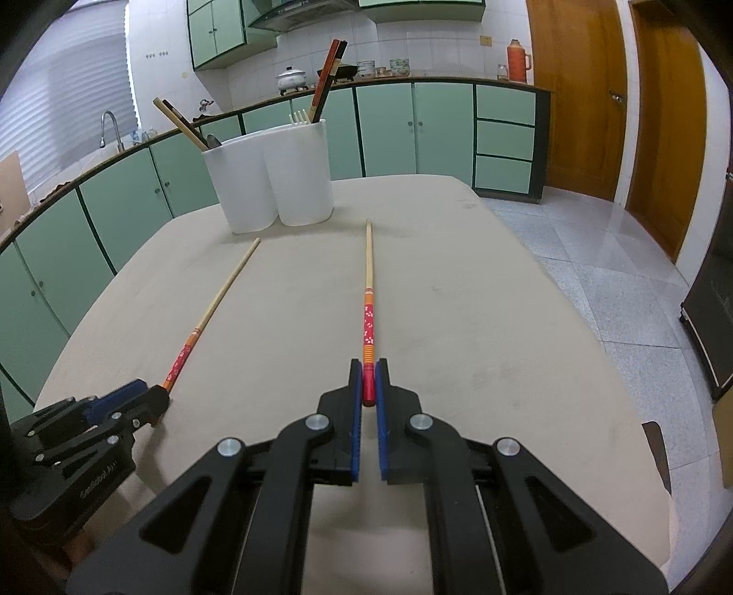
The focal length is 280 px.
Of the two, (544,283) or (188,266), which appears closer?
(544,283)

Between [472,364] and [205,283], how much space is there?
258 millimetres

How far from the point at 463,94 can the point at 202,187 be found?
173.1 centimetres

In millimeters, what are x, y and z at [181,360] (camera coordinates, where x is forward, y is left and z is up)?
(176, 142, -47)

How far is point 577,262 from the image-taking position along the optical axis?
105.4 centimetres

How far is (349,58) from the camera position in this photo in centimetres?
162.4

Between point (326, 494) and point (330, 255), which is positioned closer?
point (326, 494)

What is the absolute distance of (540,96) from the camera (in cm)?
106.8

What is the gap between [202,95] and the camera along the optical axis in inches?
66.55

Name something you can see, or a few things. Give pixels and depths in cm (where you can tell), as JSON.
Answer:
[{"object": "dark appliance", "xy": [709, 297]}, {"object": "holder", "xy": [275, 178], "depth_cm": 29.3}, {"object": "tiled floor", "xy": [596, 256], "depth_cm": 107.8}]

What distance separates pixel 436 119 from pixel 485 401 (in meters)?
1.731

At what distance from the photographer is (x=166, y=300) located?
0.245 meters

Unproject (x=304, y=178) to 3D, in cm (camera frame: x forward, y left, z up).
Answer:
(29.3, 7.2, 13.7)

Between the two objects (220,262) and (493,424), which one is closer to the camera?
(493,424)

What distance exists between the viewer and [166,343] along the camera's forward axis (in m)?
0.196

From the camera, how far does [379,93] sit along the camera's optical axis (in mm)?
1378

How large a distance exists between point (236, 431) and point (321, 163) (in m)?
0.282

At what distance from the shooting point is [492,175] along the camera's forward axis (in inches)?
60.18
